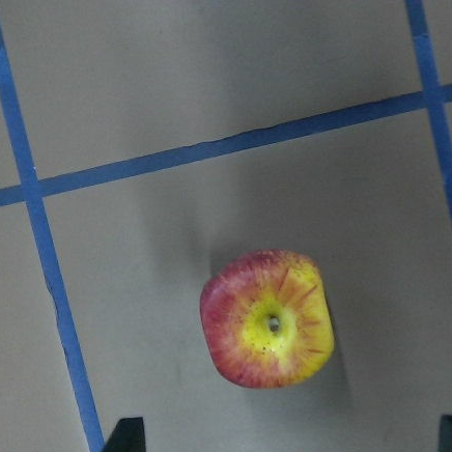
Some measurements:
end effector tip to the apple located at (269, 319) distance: 7.5 centimetres
